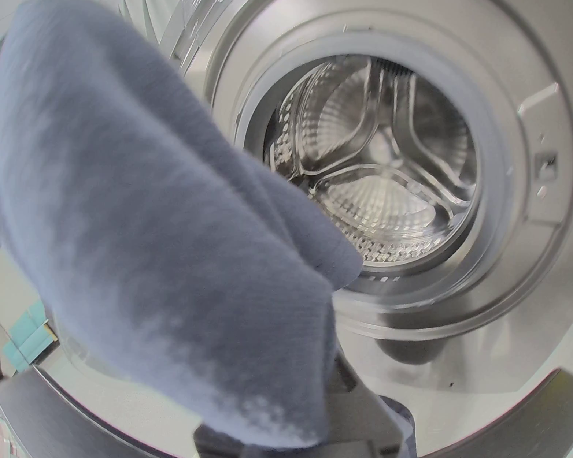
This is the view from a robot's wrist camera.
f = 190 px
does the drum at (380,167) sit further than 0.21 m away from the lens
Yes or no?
Yes.
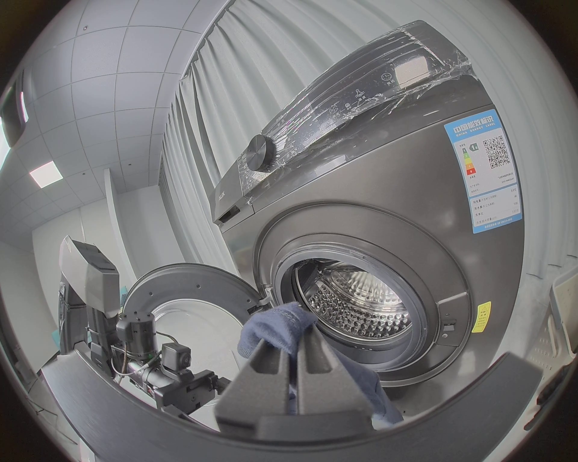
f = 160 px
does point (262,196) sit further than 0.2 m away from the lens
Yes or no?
Yes.
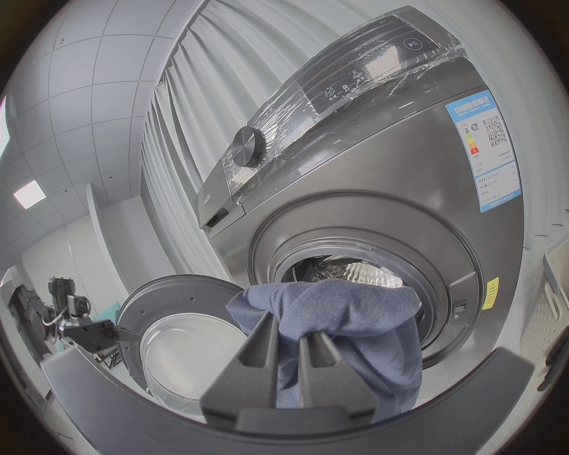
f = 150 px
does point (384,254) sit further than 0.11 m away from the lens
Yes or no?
Yes.
